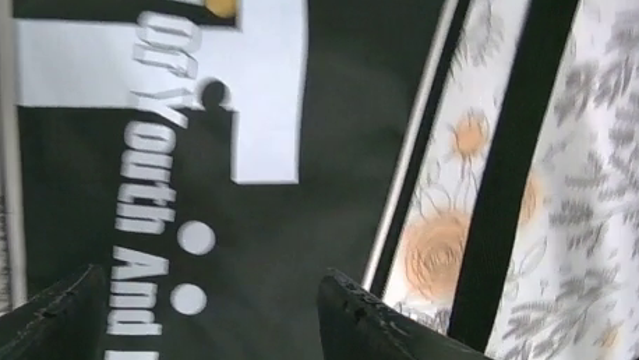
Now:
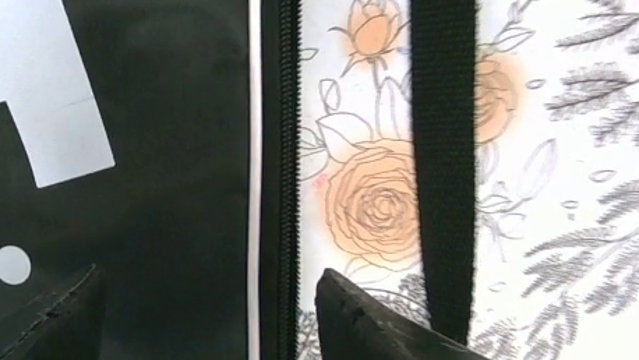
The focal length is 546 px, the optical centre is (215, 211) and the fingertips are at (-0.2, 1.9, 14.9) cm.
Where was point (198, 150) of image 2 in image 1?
[352, 187]
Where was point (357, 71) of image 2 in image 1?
[454, 161]
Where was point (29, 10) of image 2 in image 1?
[279, 50]
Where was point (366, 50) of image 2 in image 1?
[462, 149]
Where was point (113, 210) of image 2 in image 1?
[282, 215]
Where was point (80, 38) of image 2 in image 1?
[305, 82]
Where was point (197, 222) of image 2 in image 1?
[336, 238]
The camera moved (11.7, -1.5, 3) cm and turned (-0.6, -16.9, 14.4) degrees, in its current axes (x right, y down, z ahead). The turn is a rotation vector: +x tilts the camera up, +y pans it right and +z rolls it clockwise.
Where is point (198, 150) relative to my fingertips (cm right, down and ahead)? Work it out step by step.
In image 1: (352, 187)
Lens distortion: small
Without the rotation = (352, 187) rotated by (0.6, 16.9, -14.4) degrees = (528, 118)
Disparity in x = 528 - 198 = 330 px
Pixels from centre = 528 - 215 = 313 px
Depth = (focal length * move right - pixels from centre * move ahead) / disparity = (546 * 11.7 - 313 * 3) / 330 = (6388.2 - 939) / 330 = 5449.2 / 330 = 16.5 cm
Right of the camera = (x - centre x) * depth / focal length = (198 - 215) * 16.5 / 546 = -0.5 cm
Down from the camera = (y - centre y) * depth / focal length = (150 - 211) * 16.5 / 546 = -1.8 cm
From the fingertips = (right, down, depth) - fingertips = (-0.5, -1.8, 16.5) - (-0.2, 1.9, 14.9) = (-0.3, -3.7, 1.6) cm
Between the fingers? no
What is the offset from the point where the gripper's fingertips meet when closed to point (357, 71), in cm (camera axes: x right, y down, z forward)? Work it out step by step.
In image 1: (454, 161)
Lens distortion: small
Without the rotation = (454, 161) rotated by (0.6, 16.9, -14.4) degrees = (654, 52)
Disparity in x = 654 - 357 = 297 px
Pixels from centre = 654 - 215 = 439 px
Depth = (focal length * move right - pixels from centre * move ahead) / disparity = (546 * 11.7 - 439 * 3) / 297 = (6388.2 - 1317) / 297 = 5071.2 / 297 = 17.1 cm
Right of the camera = (x - centre x) * depth / focal length = (357 - 215) * 17.1 / 546 = 4.4 cm
Down from the camera = (y - centre y) * depth / focal length = (71 - 211) * 17.1 / 546 = -4.4 cm
From the fingertips = (right, down, depth) - fingertips = (4.4, -4.4, 17.1) - (-0.2, 1.9, 14.9) = (4.6, -6.3, 2.2) cm
Between the fingers? no
